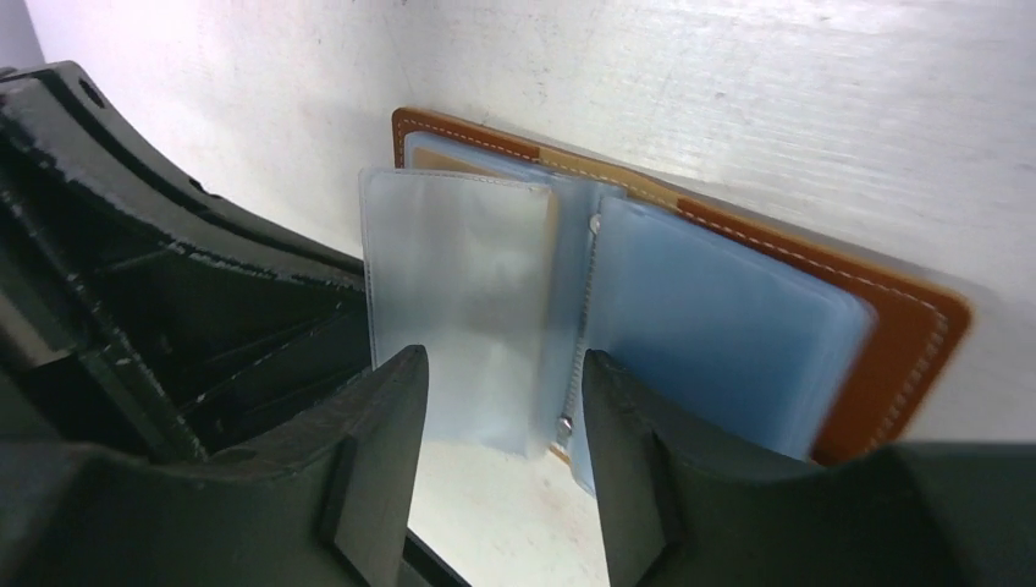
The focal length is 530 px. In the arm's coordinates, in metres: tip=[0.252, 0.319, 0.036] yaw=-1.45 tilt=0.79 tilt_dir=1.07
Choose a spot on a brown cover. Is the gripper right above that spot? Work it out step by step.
Brown cover: at (922, 314)
Spot straight below the gripper: (519, 346)
Error right in the picture: about 0.088 m
Error up in the picture: about 0.034 m
Picture right, in the arm's axes = (cos(yaw), sin(yaw)) = (cos(-1.45), sin(-1.45)) = (0.121, -0.993)
Picture up, in the arm's axes = (-sin(yaw), cos(yaw)) = (0.993, 0.121)
Move = error right * picture right + error up * picture up = 0.088 * (0.121, -0.993) + 0.034 * (0.993, 0.121) = (0.044, -0.083) m
Target = tip + move = (0.252, 0.319) + (0.044, -0.083) = (0.296, 0.236) m
Distance to move = sqrt(0.044^2 + (-0.083)^2) = 0.094 m
Lined up (within 0.02 m)? 0.094 >= 0.02, so no
